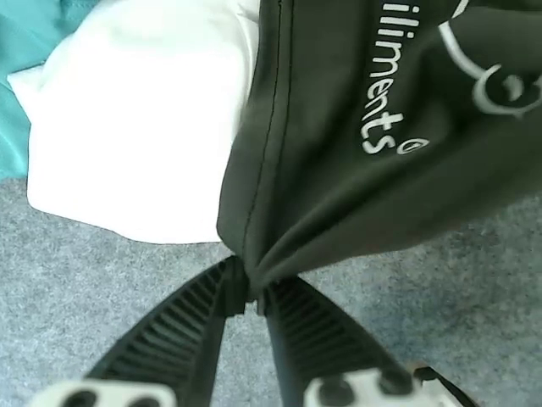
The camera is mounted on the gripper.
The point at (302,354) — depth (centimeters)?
Its depth is about 9.0 centimeters.
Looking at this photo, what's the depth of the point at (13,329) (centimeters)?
Estimated at 24.9 centimeters.
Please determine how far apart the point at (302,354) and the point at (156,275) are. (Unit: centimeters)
My estimate is 16.1 centimeters.
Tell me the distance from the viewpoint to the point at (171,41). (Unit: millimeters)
151 millimeters from the camera.
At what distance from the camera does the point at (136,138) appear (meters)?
It's 0.156 meters away.
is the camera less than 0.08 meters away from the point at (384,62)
no
